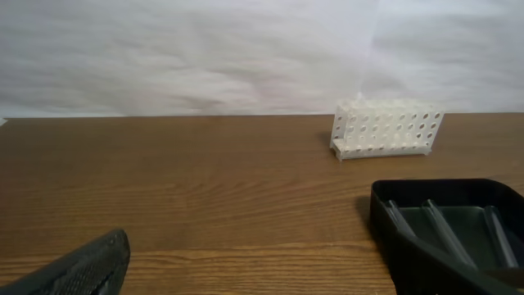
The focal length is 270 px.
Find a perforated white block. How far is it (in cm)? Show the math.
Position in the image: (388, 127)
Edge pixels: (332, 131), (438, 124)
Size in the image = sqrt((438 - 332)^2 + (131 - 124)^2) = 106 px
Actual size: about 18.4 cm
Depth = focal length * actual size / size in the image = 270 * 18.4 / 106 = 46.9 cm
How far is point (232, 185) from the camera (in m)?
0.40
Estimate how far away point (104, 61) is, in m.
0.56
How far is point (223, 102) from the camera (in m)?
0.62
